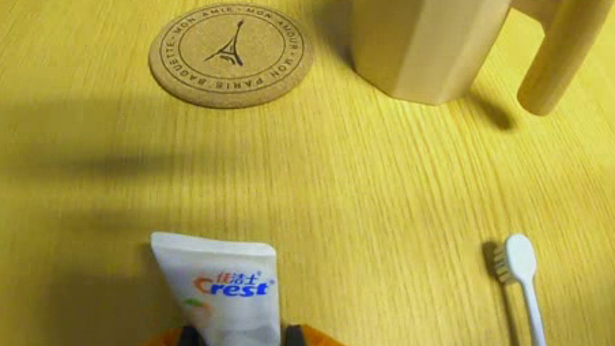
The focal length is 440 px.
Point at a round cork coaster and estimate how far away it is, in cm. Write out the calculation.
Position in the image: (230, 52)
Edge pixels: (150, 55), (312, 55)
Size in pixels = 312 - 150 = 162 px
Real size ~ 9.0 cm
Distance = focal length * real size / size in pixels = 440 * 9.0 / 162 = 24.4 cm
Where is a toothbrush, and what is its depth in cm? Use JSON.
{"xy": [514, 256], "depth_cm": 14.7}
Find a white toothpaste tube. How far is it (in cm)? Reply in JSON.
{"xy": [219, 274], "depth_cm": 13.3}
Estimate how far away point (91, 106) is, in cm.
21.6
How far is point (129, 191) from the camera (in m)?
0.186
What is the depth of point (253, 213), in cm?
17.9
